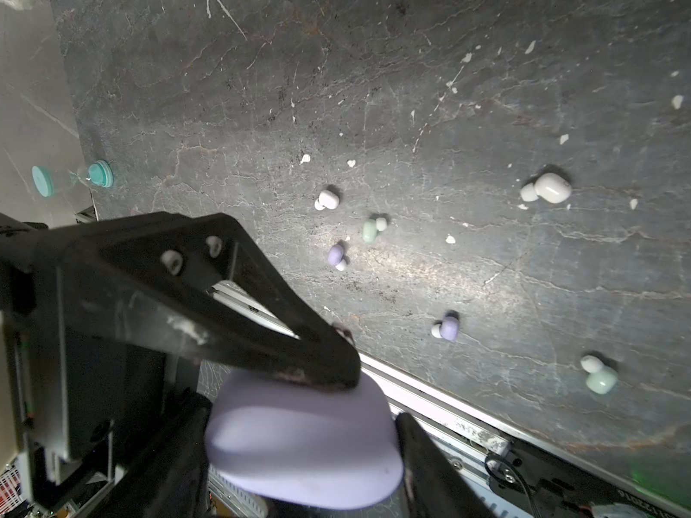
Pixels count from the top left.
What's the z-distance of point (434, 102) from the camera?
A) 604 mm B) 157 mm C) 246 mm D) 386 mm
C
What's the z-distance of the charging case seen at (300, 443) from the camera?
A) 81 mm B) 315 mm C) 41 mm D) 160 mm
A
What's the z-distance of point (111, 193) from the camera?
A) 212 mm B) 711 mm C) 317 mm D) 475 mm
D
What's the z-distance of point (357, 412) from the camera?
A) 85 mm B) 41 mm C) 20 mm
A
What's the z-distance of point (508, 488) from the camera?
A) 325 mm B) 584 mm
A
